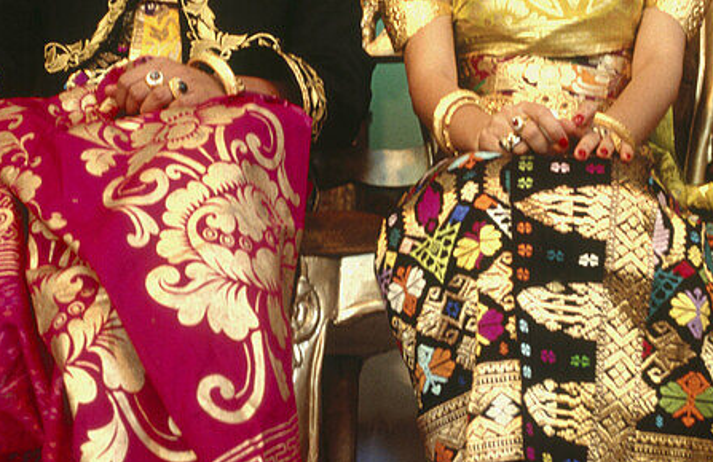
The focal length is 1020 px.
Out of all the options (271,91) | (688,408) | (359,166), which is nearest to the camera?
(688,408)

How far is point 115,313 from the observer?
46.5 inches

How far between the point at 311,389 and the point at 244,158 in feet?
1.16

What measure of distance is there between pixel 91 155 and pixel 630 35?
3.31ft

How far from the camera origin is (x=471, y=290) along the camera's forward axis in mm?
1351

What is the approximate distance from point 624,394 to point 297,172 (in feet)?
1.69

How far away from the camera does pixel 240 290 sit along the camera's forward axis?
3.95ft

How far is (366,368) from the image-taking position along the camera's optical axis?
214cm

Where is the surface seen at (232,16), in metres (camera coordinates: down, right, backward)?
(-0.38, -0.22, -1.79)

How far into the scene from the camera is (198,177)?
4.11 ft

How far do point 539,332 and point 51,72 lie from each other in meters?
1.00

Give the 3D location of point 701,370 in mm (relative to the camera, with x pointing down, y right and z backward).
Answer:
(176, 438, -1344)

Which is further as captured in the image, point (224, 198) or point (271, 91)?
point (271, 91)

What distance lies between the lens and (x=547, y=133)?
4.73 ft

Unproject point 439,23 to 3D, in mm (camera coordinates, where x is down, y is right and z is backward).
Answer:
(-362, 142, -1758)

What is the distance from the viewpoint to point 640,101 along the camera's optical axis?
1.67 metres

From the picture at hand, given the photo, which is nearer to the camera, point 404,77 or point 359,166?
point 359,166

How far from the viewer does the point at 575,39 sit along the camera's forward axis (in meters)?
1.77

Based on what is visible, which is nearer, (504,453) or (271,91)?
(504,453)

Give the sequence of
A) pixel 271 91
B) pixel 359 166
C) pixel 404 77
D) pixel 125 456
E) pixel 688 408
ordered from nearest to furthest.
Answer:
pixel 125 456
pixel 688 408
pixel 271 91
pixel 359 166
pixel 404 77

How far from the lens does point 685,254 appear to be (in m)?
1.39

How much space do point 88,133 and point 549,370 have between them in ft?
2.18

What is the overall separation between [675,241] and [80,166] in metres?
0.79
